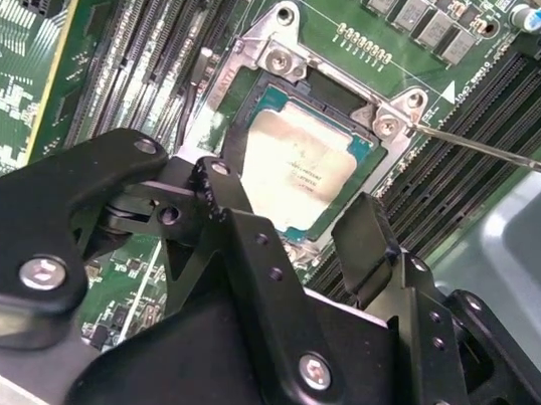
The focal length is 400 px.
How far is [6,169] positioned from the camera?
0.159 metres

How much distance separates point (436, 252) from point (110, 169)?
153 millimetres

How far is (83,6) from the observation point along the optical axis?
0.103 meters

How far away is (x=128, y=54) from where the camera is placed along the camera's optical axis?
0.134 meters

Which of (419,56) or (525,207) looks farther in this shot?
(525,207)

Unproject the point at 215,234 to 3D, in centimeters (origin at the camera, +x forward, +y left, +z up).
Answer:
(9.3, 1.3, -0.7)

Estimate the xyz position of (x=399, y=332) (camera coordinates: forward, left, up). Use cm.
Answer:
(8.8, -2.9, -2.9)

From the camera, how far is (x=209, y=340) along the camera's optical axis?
67 mm

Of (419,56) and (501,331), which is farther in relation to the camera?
(419,56)

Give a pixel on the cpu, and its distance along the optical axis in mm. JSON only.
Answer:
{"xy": [300, 167], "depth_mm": 153}

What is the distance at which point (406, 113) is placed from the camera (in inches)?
5.82

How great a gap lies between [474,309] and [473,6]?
3.84 inches

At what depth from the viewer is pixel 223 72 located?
5.46 inches

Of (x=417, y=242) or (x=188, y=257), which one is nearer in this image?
(x=188, y=257)

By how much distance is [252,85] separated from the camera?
140 millimetres

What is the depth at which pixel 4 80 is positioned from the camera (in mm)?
140

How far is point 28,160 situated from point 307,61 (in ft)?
0.309

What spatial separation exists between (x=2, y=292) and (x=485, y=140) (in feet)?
0.532
